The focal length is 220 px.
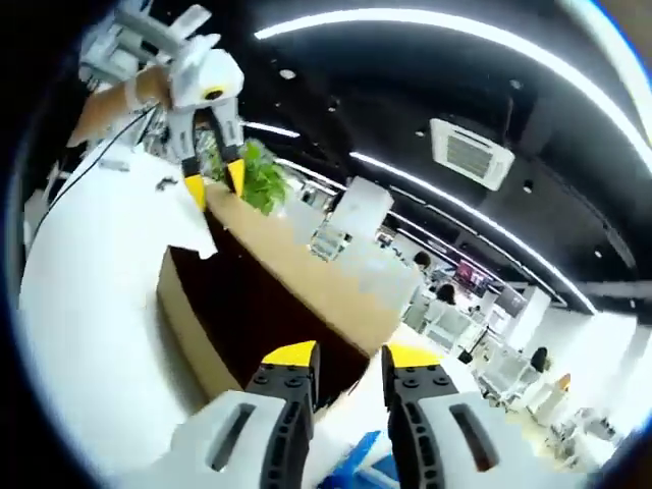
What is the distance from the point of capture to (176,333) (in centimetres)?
18.6

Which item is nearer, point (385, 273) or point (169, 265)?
point (169, 265)

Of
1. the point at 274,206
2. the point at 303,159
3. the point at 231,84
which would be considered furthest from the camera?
the point at 303,159

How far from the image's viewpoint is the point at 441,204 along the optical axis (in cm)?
397.7

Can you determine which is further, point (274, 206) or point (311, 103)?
point (311, 103)

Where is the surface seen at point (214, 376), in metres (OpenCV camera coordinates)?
(-0.117, 0.117, 0.144)

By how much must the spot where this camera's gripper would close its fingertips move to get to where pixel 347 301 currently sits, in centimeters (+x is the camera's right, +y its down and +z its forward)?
(-0.8, -2.1, 1.2)

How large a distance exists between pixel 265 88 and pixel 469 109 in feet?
10.996

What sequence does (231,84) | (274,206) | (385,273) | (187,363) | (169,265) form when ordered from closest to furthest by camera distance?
(231,84) → (187,363) → (169,265) → (274,206) → (385,273)

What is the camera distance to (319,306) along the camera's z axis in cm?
13.2

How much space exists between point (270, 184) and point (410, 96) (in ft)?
7.224

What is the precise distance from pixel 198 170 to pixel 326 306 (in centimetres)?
21.0

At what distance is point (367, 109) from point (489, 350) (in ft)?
14.340

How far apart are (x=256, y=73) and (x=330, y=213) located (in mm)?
3838

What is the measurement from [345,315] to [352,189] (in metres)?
5.556

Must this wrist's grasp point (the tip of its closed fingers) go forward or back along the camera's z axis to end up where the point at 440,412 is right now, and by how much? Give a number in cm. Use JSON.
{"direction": "back", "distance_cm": 8.2}

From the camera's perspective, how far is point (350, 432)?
0.228 meters

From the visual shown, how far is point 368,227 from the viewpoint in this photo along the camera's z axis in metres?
5.452

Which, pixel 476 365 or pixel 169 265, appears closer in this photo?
pixel 169 265

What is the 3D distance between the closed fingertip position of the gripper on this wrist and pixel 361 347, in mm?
16

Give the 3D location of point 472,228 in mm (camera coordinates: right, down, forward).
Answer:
(2794, -433, 4025)

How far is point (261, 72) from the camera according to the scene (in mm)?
2464

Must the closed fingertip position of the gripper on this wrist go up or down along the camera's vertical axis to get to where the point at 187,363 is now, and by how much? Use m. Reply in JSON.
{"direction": "down", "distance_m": 0.075}

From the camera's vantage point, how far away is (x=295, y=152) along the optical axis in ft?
16.768

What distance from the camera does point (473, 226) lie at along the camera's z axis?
3952 mm

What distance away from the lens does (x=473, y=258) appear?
499.6 centimetres

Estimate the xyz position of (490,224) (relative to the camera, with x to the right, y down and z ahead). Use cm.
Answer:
(279.1, -45.6, 334.7)
